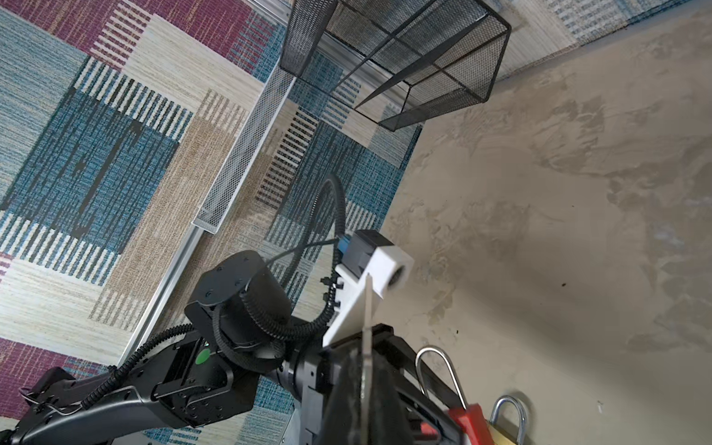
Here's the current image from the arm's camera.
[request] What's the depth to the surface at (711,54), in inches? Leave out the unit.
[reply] 11.1
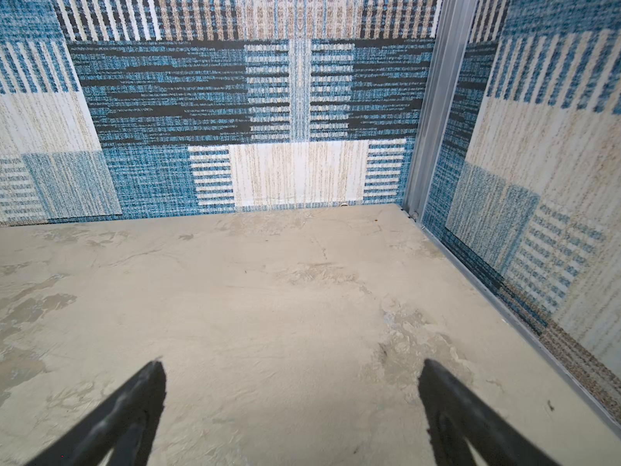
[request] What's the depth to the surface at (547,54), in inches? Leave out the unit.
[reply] 11.6
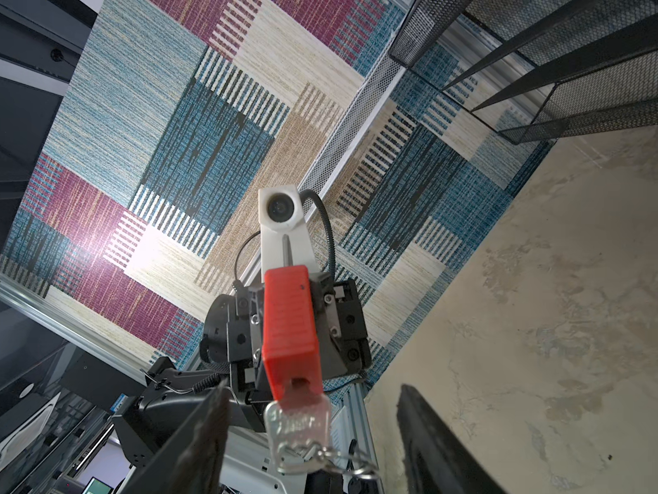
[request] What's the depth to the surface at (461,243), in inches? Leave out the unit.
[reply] 27.6
